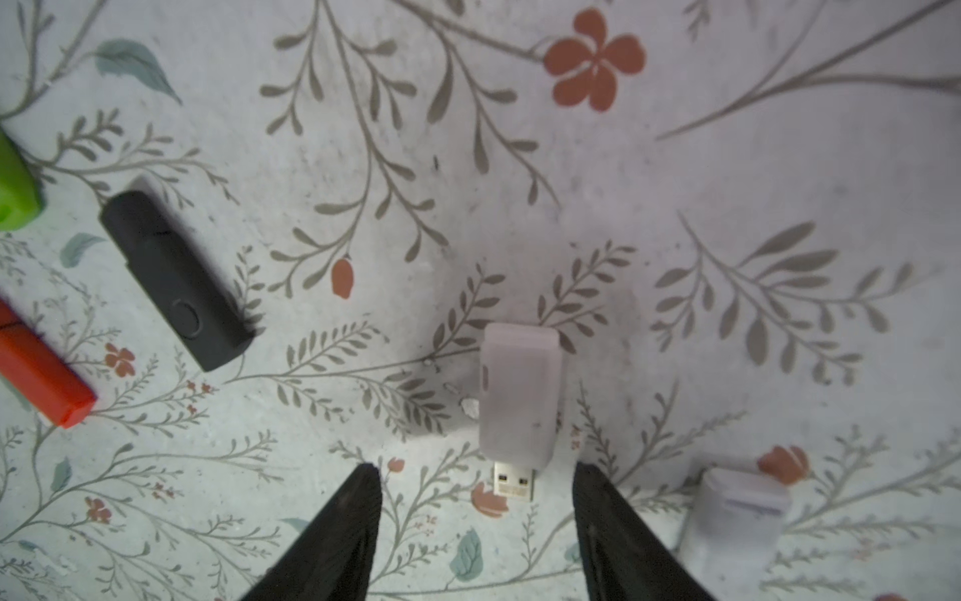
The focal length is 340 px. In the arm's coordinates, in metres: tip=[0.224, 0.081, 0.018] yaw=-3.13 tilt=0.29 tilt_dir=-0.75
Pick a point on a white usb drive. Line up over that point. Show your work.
White usb drive: at (519, 395)
Where the gripper would land: (485, 459)
Gap right in the image ≈ 0.010 m
Gap up in the image ≈ 0.027 m
Image right, in the arm's axes = (cos(yaw), sin(yaw)) = (cos(-3.13), sin(-3.13)) = (-1.000, -0.012)
Image up, in the arm's axes = (-sin(yaw), cos(yaw)) = (0.012, -1.000)
Move = gap right × image right + gap up × image up = 0.010 × (-1.000, -0.012) + 0.027 × (0.012, -1.000) = (-0.010, -0.027) m
New position = tip + move = (0.224, 0.081) + (-0.010, -0.027) = (0.214, 0.054) m
Distance to move = √((-0.010)² + (-0.027)²) = 0.029 m
Lined up before moving (within 0.02 m)? 0.029 ≥ 0.02, so no
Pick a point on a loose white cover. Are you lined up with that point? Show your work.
Loose white cover: at (736, 514)
Where the gripper would land: (485, 459)
Gap right in the image ≈ 0.065 m
Gap up in the image ≈ 0.002 m
Image right, in the arm's axes = (cos(yaw), sin(yaw)) = (cos(-3.13), sin(-3.13)) = (-1.000, -0.012)
Image up, in the arm's axes = (-sin(yaw), cos(yaw)) = (0.012, -1.000)
Move = gap right × image right + gap up × image up = 0.065 × (-1.000, -0.012) + 0.002 × (0.012, -1.000) = (-0.065, -0.003) m
New position = tip + move = (0.224, 0.081) + (-0.065, -0.003) = (0.159, 0.078) m
Distance to move = √((-0.065)² + (-0.003)²) = 0.065 m
Lined up (within 0.02 m)? 0.065 ≥ 0.02, so no
